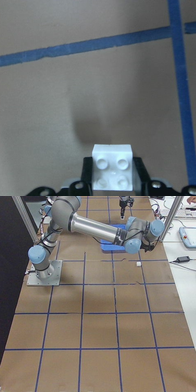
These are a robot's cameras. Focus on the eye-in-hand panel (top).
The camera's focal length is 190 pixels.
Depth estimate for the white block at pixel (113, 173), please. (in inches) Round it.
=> 6 in
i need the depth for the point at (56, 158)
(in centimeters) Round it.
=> 19 cm
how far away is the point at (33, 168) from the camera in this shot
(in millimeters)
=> 196 mm
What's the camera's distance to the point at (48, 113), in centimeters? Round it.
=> 19 cm
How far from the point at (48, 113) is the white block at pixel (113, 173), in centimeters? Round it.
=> 9 cm
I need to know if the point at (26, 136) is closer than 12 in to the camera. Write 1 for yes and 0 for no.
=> 1
